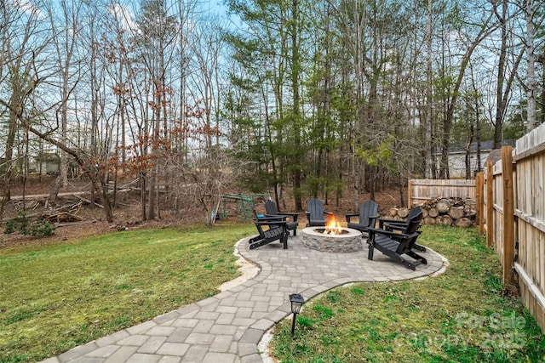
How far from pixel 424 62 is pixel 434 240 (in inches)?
307

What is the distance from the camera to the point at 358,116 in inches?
388

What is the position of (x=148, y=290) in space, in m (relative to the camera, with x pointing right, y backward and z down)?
(-1.53, -3.28, 1.35)

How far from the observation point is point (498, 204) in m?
3.86

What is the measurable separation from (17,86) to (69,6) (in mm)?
4278

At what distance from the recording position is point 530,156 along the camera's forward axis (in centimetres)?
227

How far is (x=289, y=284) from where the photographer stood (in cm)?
323

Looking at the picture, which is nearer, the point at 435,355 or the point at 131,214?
the point at 435,355

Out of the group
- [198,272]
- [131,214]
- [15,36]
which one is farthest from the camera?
[131,214]

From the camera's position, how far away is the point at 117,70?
1120cm

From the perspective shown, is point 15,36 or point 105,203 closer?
point 15,36

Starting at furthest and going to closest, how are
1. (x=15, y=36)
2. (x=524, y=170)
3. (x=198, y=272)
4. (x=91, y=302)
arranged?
(x=15, y=36)
(x=198, y=272)
(x=91, y=302)
(x=524, y=170)

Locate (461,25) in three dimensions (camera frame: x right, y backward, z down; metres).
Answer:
(6.92, -9.68, -5.73)

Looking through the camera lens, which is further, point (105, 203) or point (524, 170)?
point (105, 203)

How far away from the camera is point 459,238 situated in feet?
19.2

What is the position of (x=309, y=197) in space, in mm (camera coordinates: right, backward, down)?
(1688, -12070, 737)

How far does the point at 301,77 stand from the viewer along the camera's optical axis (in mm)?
10977

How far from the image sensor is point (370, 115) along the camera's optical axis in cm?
1016

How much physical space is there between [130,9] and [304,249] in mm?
12339

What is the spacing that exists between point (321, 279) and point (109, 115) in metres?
12.5

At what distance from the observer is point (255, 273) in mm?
3660

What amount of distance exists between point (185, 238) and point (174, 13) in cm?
977

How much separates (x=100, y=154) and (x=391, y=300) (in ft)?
33.6
